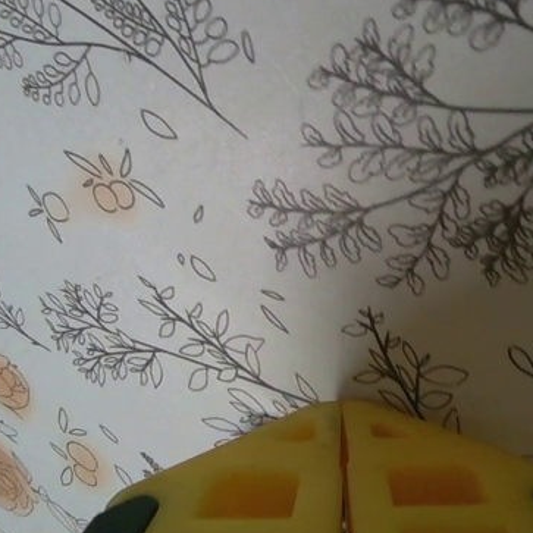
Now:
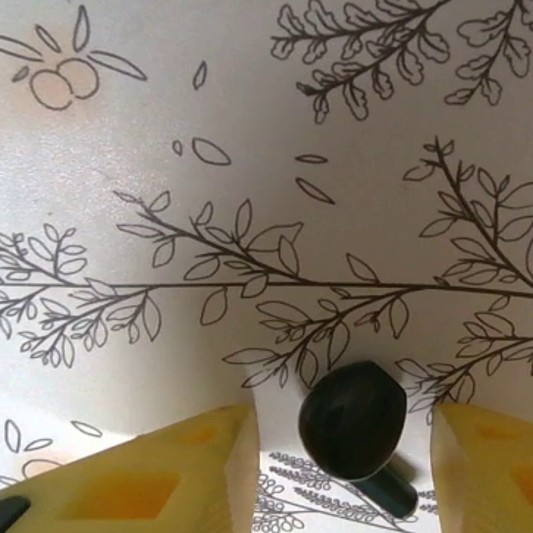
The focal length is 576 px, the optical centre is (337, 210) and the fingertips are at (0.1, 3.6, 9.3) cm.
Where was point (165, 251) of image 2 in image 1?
[168, 328]
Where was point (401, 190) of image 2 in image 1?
[340, 338]
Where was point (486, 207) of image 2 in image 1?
[409, 374]
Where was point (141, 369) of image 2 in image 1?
[147, 405]
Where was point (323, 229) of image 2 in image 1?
[279, 349]
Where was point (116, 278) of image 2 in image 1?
[135, 335]
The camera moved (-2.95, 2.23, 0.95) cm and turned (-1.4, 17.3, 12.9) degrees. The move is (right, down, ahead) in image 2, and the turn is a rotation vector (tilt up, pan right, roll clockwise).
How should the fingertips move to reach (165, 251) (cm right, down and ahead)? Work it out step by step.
In image 1: (168, 328)
Lens distortion: small
With the camera's turn undone = (168, 328) rotated by (1.4, -17.3, -12.9) degrees = (-7, 390)
Disparity in x = -7 - 165 = -172 px
Pixels from centre = -7 - 337 = -344 px
Depth = (focal length * move right - pixels from centre * move ahead) / disparity = (576 * (-2.95) - (-344) * 0.95) / (-172) = (-1699.2 - (-326.8)) / (-172) = -1372.4 / (-172) = 8.0 cm
Right of the camera = (x - centre x) * depth / focal length = (165 - 337) * 8.0 / 576 = -2.4 cm
Down from the camera = (y - centre y) * depth / focal length = (251 - 210) * 8.0 / 576 = 0.6 cm
Offset = (right, down, depth) - fingertips = (-2.4, 0.6, 8.0) - (0.1, 3.6, 9.3) = (-2.5, -3.0, -1.3) cm
Between the fingers? no
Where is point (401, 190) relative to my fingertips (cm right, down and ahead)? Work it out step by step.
In image 1: (340, 338)
Lens distortion: small
With the camera's turn undone = (340, 338) rotated by (1.4, -17.3, -12.9) degrees = (192, 344)
Disparity in x = 192 - 401 = -209 px
Pixels from centre = 192 - 337 = -145 px
Depth = (focal length * move right - pixels from centre * move ahead) / disparity = (576 * (-2.95) - (-145) * 0.95) / (-209) = (-1699.2 - (-137.75)) / (-209) = -1561.45 / (-209) = 7.5 cm
Right of the camera = (x - centre x) * depth / focal length = (401 - 337) * 7.5 / 576 = 0.8 cm
Down from the camera = (y - centre y) * depth / focal length = (190 - 210) * 7.5 / 576 = -0.3 cm
Offset = (right, down, depth) - fingertips = (0.8, -0.3, 7.5) - (0.1, 3.6, 9.3) = (0.7, -3.9, -1.8) cm
Between the fingers? no
